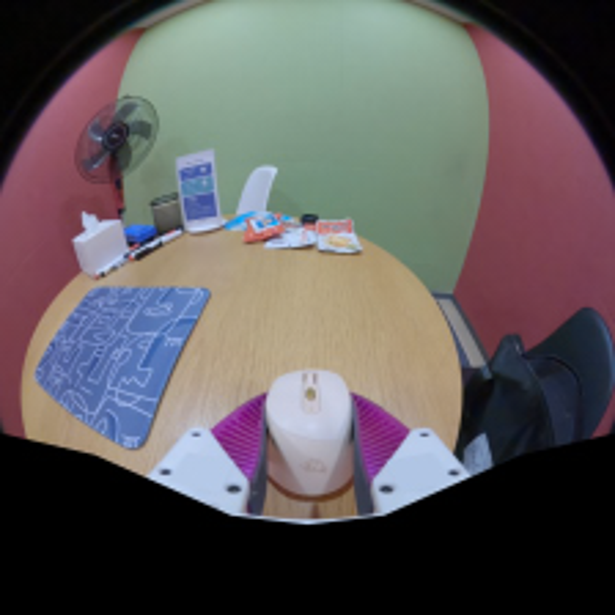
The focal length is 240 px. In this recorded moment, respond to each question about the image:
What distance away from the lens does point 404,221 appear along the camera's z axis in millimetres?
1255

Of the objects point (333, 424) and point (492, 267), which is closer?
point (333, 424)

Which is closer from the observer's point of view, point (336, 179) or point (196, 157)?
point (196, 157)

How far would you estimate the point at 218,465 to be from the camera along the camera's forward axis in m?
0.074

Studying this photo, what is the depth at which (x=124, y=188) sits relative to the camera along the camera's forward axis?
42.68 inches

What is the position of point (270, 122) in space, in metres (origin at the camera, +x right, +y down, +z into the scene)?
(-0.191, -0.942, 0.943)

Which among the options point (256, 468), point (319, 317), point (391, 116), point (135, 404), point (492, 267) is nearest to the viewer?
point (256, 468)

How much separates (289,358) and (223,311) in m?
0.116

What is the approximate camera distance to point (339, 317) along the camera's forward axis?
297mm

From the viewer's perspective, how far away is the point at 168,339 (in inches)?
9.82

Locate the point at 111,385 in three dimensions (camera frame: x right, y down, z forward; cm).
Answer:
(-21.9, 8.8, 18.5)

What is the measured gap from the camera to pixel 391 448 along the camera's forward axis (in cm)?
8.7

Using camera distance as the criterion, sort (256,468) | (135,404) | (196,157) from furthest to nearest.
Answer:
(196,157) → (135,404) → (256,468)

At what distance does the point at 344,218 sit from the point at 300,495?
4.332ft

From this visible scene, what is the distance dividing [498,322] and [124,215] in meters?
2.479

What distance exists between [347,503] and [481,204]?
1623 mm

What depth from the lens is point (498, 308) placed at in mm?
1040

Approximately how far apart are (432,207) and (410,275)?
1.101 metres

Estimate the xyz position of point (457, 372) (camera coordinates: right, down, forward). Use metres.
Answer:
(0.170, 0.074, 0.227)

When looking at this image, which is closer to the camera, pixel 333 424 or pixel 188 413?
pixel 333 424

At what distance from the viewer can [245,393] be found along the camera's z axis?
207 mm

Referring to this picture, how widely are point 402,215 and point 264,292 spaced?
1.196 m

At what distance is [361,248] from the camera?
0.447 metres
